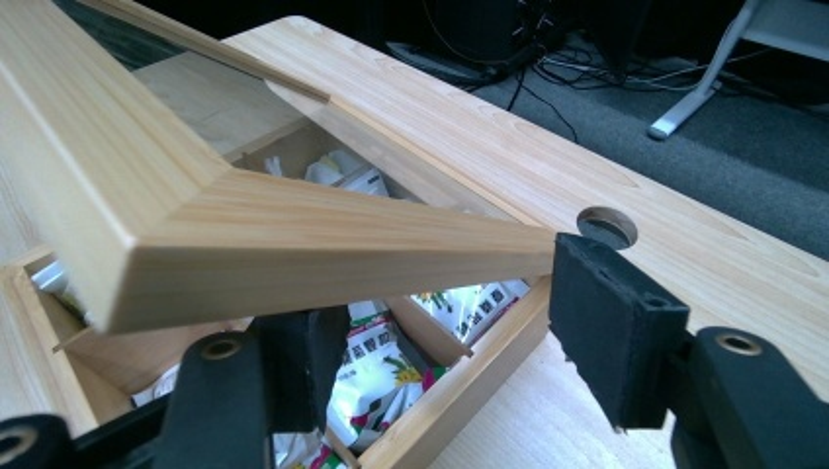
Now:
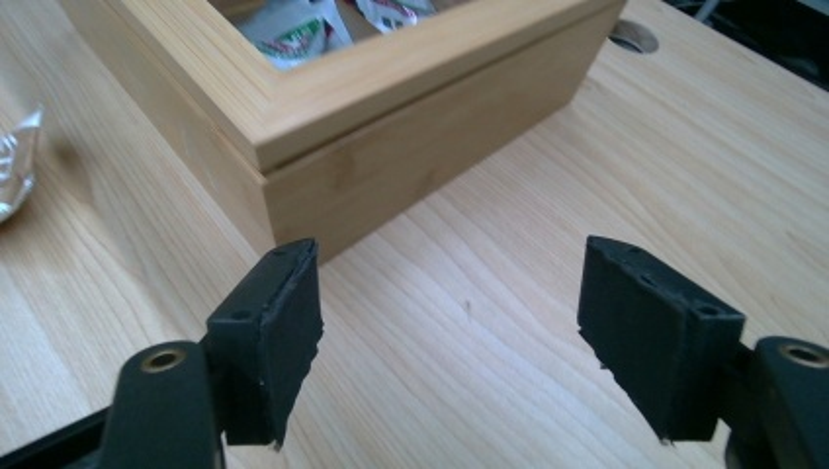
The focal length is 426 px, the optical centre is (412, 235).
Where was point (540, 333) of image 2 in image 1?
out of view
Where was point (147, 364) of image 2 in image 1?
on the gripper
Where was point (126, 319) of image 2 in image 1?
out of view
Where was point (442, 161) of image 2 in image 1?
out of view
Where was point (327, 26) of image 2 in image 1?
hidden
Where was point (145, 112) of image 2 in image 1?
hidden
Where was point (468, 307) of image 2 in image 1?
out of view
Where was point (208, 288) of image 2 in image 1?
out of view
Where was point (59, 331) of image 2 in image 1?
out of view
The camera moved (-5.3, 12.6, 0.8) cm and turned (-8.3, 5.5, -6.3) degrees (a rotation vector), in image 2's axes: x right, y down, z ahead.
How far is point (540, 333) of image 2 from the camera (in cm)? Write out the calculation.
In image 1: out of view, so can't triangulate
Depth by eye: about 19.7 cm
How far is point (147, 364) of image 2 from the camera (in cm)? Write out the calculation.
In image 1: it moves with the camera, so can't triangulate
Depth by eye: about 6.2 cm
